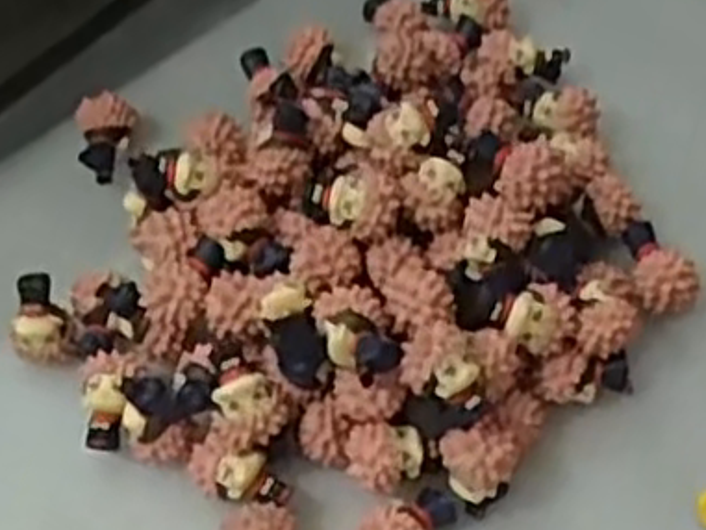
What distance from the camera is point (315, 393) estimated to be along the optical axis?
356 mm

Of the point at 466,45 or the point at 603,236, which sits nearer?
the point at 603,236

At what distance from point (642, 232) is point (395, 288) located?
3.54 inches

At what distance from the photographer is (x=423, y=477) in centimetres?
35.2

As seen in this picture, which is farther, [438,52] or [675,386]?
[438,52]

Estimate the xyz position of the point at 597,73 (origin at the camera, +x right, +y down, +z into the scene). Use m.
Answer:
(0.088, -0.069, 0.432)

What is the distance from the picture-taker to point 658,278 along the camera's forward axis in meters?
0.373

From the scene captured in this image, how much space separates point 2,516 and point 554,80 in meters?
0.237

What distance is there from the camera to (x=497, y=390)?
0.346m

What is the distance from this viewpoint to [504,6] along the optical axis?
0.444 metres

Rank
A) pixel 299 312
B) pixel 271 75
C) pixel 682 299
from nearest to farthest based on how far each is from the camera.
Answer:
pixel 299 312 < pixel 682 299 < pixel 271 75

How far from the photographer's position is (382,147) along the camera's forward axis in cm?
37.2

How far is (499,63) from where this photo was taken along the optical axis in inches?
16.67

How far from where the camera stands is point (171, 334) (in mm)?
374

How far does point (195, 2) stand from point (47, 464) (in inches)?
7.99

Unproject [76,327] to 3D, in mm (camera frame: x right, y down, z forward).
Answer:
(-88, 20, 388)

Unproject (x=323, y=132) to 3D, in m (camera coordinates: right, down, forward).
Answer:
(-0.010, -0.043, 0.396)

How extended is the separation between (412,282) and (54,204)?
0.144m

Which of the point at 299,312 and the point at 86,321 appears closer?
the point at 299,312

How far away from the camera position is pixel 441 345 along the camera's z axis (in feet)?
1.092

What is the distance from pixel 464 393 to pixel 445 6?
0.177m

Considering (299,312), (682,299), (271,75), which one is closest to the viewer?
(299,312)

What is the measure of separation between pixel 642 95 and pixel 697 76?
0.075 feet
